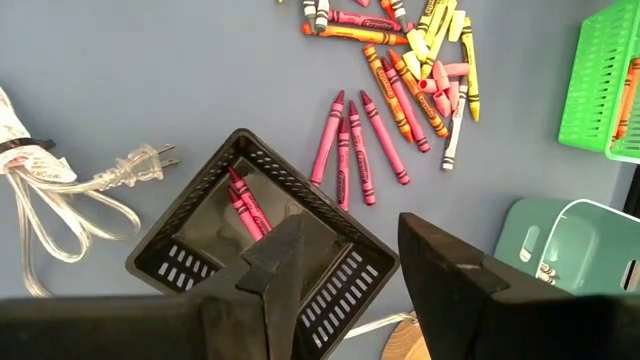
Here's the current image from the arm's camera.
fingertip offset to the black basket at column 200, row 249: 4.1 inches left, 3.4 inches down and 4.9 inches forward
